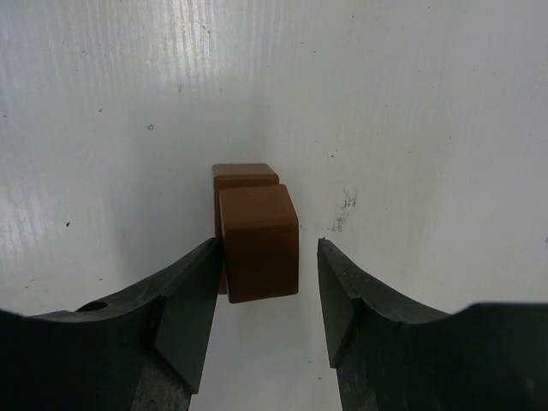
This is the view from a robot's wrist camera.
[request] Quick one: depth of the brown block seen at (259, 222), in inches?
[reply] 5.1 in.
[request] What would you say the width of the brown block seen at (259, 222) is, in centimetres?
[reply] 2.9 cm.
